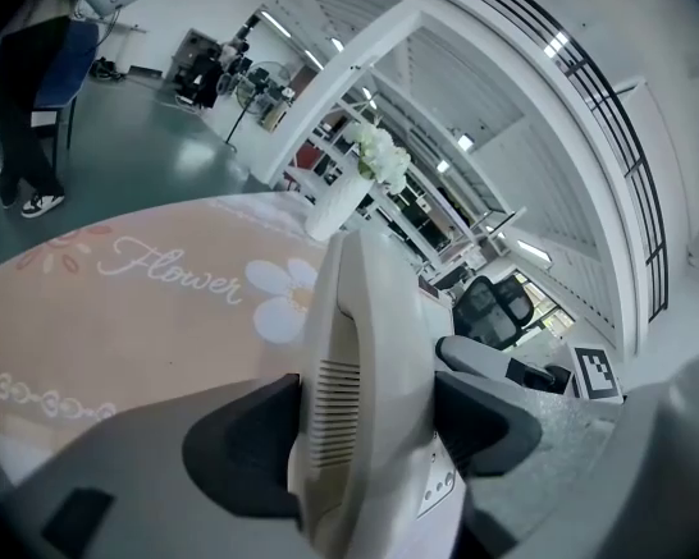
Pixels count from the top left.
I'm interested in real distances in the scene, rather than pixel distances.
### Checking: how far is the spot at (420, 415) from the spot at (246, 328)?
about 198mm

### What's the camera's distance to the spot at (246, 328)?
about 203mm

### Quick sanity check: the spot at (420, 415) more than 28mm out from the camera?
yep

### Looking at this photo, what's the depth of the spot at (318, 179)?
about 2214mm

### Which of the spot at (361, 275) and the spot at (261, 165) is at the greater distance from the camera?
the spot at (261, 165)

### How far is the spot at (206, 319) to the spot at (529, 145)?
about 3044mm

